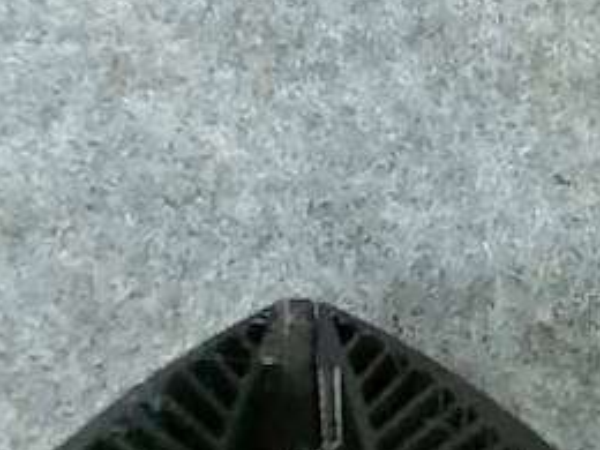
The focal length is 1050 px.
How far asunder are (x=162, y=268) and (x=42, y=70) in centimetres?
3.5

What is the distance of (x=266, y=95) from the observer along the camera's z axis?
15.5cm

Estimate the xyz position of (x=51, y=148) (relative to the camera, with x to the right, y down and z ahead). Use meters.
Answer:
(-0.036, -0.011, 0.155)

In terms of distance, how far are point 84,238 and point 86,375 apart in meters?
0.019

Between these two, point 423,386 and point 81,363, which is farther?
point 81,363

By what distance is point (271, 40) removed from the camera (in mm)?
157

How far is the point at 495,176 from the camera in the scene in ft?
0.497

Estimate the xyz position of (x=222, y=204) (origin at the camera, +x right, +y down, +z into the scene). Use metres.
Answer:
(-0.011, -0.003, 0.153)

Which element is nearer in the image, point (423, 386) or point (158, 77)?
point (423, 386)

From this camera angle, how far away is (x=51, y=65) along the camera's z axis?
15.8 cm

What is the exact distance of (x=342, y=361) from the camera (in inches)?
4.55

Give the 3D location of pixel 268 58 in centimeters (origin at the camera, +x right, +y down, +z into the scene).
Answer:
(-0.5, -2.5, 15.6)

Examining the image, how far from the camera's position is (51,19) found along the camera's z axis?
15.9cm

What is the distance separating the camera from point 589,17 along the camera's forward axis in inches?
6.09

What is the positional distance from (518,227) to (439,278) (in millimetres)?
14

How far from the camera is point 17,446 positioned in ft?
0.487

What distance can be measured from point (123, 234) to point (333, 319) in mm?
42

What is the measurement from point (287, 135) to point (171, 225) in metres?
0.021

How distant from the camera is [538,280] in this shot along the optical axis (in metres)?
0.149

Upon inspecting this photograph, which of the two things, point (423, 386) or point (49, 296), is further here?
point (49, 296)
